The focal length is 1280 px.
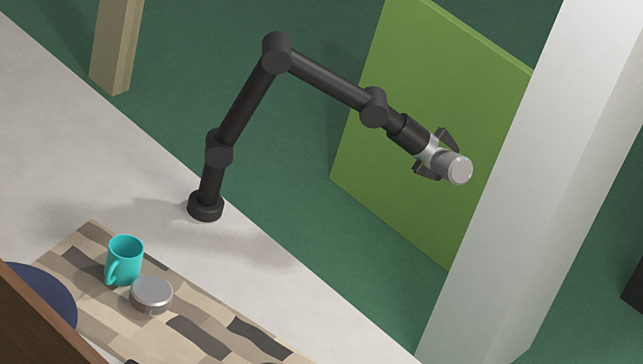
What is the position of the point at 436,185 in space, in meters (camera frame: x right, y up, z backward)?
(0.364, -0.011, -4.057)

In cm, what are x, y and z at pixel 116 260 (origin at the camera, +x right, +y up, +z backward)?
(-40.3, -15.4, -251.2)

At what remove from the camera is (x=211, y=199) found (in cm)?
273.2

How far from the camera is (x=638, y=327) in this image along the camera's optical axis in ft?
13.71

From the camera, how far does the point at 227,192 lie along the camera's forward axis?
4.20m

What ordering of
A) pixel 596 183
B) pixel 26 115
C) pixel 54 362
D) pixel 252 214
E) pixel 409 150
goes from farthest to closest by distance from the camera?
pixel 252 214, pixel 596 183, pixel 26 115, pixel 409 150, pixel 54 362

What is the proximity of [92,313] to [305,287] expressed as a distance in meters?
0.46

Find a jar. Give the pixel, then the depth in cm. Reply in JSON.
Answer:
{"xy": [450, 166], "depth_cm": 266.6}

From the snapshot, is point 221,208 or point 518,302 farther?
point 518,302

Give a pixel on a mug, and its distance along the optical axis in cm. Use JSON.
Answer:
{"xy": [123, 260], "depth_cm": 251.0}

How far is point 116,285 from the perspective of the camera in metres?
2.56

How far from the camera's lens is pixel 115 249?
2.58 m

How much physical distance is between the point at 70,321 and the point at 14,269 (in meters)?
0.17

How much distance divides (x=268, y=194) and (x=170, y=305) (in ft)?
5.67

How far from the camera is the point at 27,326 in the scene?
1770 millimetres

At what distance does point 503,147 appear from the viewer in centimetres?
331.5

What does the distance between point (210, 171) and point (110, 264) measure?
0.994 ft

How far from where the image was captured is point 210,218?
9.013 feet

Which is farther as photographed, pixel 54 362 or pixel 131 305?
pixel 131 305
